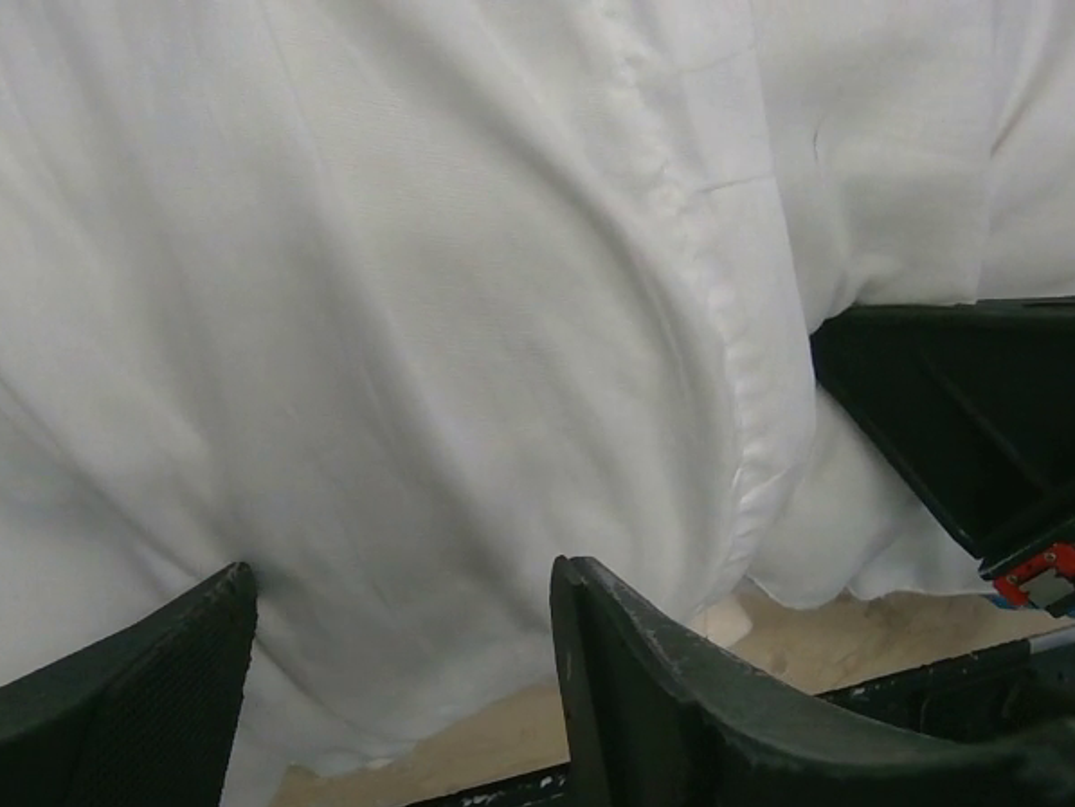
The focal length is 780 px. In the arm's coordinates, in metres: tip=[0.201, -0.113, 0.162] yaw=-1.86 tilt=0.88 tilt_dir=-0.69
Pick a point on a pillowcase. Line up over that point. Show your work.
Pillowcase: pixel (278, 307)
Spot straight below the gripper: (393, 554)
Gap right in the picture ≈ -0.026 m
Gap up in the picture ≈ 0.049 m
Picture right, in the arm's axes = (cos(yaw), sin(yaw)) = (cos(-1.86), sin(-1.86)) = (-0.285, -0.958)
Picture up, in the arm's axes = (-sin(yaw), cos(yaw)) = (0.958, -0.285)
Move = gap right · picture right + gap up · picture up = -0.026 · (-0.285, -0.958) + 0.049 · (0.958, -0.285) = (0.054, 0.011) m
New position = tip + move = (0.201, -0.113) + (0.054, 0.011) = (0.255, -0.102) m
Distance to move = √(0.054² + 0.011²) = 0.055 m
Lined up already (within 0.02 m)? 0.055 ≥ 0.02, so no
